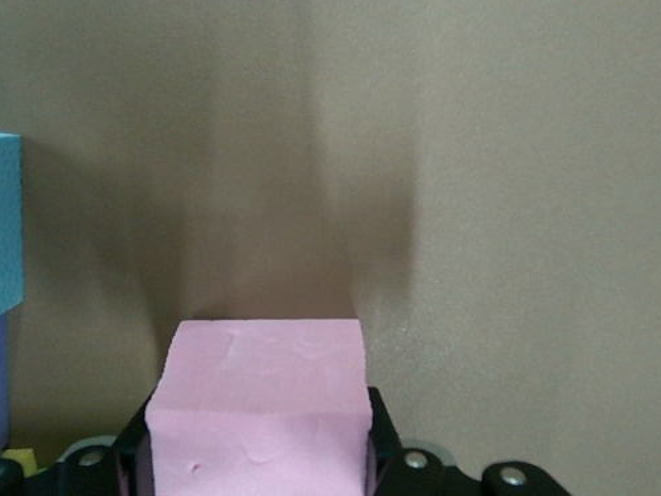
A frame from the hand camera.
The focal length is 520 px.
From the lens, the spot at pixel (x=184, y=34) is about 6.2 inches away.
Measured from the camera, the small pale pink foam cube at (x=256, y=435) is 5.1 inches away.
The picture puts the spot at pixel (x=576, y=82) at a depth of 6.5 inches.
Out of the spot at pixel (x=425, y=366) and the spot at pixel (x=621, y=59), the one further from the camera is the spot at pixel (x=425, y=366).
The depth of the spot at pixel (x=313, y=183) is 6.7 inches.
